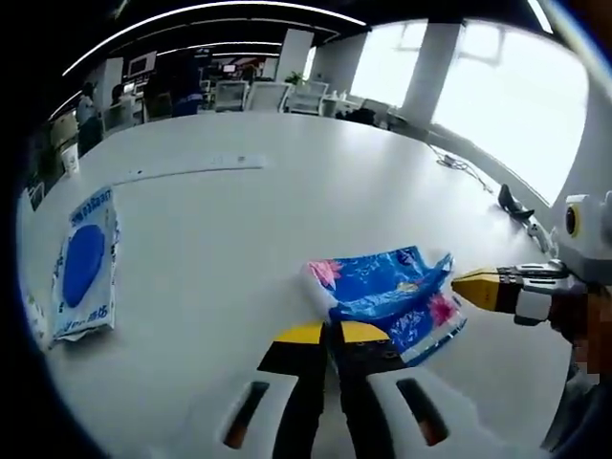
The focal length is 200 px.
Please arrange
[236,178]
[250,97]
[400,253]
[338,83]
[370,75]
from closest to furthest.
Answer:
[400,253]
[236,178]
[250,97]
[370,75]
[338,83]

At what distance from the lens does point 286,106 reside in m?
2.493

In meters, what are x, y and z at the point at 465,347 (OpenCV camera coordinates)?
(0.133, 0.106, 0.135)

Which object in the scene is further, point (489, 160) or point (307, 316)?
point (489, 160)

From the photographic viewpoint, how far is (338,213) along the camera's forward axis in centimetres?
24.7

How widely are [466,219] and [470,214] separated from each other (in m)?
0.052

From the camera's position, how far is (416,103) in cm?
211.9

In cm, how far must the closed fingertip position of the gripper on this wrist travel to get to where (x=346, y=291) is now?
3.1

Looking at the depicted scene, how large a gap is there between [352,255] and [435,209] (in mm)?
228

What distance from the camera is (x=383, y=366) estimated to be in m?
0.066

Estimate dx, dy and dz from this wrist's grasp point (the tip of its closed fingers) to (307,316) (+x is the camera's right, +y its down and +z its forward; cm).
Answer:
(-1.0, 0.9, 1.6)

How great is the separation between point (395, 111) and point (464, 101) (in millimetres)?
1088

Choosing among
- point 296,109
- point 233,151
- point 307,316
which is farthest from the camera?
point 296,109

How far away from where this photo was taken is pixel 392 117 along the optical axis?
2157 millimetres

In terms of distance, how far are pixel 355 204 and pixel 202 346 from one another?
240 mm

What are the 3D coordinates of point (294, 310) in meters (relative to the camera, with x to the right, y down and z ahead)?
(-0.023, 0.056, 0.142)

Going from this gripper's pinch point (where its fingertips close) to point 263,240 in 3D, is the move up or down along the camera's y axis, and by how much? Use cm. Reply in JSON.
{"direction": "up", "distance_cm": 4.6}

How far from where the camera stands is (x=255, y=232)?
0.193 metres

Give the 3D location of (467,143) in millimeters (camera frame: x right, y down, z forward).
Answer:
(1491, -959, 1572)

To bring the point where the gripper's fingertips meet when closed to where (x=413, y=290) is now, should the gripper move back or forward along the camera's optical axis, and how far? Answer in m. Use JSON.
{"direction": "forward", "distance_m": 0.018}

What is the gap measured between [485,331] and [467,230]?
20.9 centimetres

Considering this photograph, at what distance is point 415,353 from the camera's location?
4.61 inches

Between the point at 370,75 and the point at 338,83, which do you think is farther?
the point at 338,83

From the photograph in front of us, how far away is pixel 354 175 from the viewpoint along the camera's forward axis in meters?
0.347

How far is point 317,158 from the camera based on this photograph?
0.374 meters

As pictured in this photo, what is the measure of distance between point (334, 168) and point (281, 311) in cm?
27.9

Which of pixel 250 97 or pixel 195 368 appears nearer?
pixel 195 368
